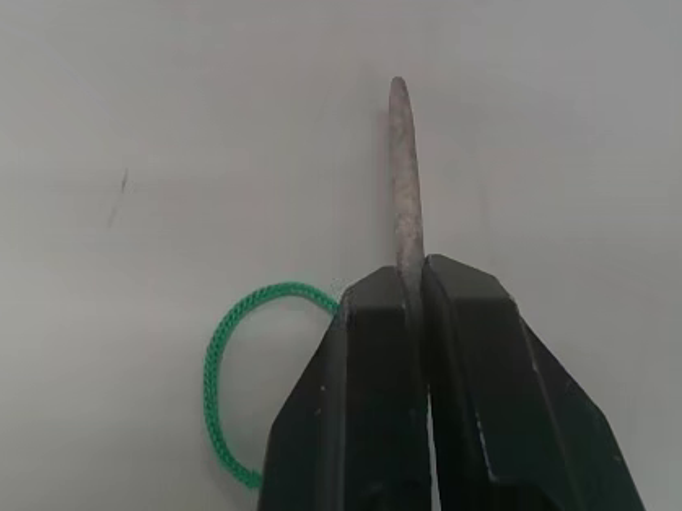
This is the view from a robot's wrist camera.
Is the spot at pixel (186, 337) more than 5 cm from where the picture was taken?
yes

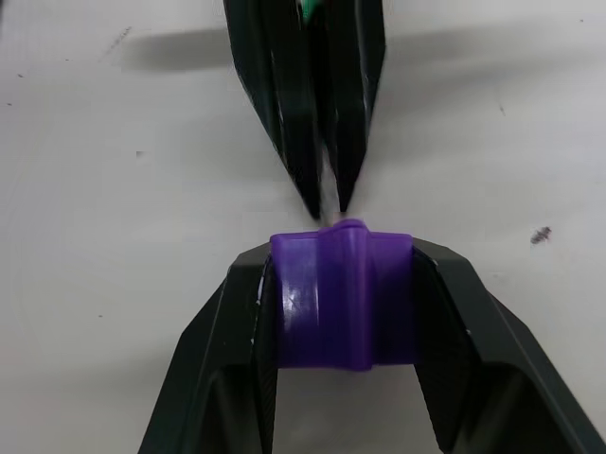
Is the purple block at (341, 303) more than 4.9 cm from where the picture was taken?
yes

